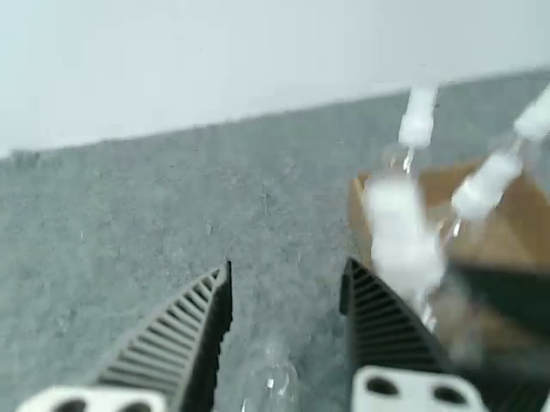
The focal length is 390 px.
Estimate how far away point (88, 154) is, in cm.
44.0
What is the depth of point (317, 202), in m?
0.371
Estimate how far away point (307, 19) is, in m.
0.434
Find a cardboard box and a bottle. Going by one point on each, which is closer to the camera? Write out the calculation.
Cardboard box: at (520, 236), depth ≈ 32.7 cm
Bottle: at (270, 390), depth ≈ 26.2 cm
Comparison: 26.2 < 32.7
Closer to the camera: bottle
